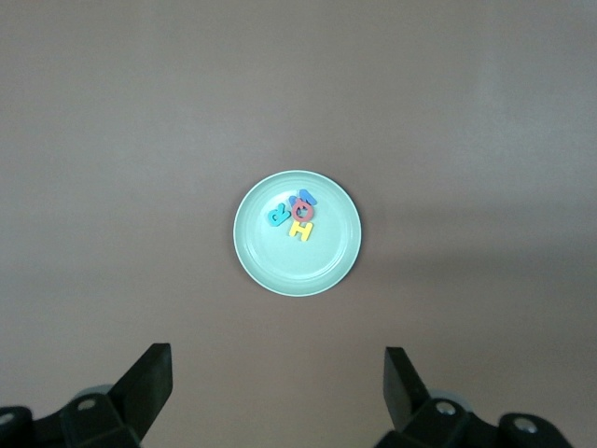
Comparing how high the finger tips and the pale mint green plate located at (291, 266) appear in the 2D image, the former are lower.
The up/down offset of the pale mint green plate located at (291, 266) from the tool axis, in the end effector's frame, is 3.8 cm down.
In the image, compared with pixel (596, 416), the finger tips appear higher.
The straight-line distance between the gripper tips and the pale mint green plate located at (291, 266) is 43.0 cm.
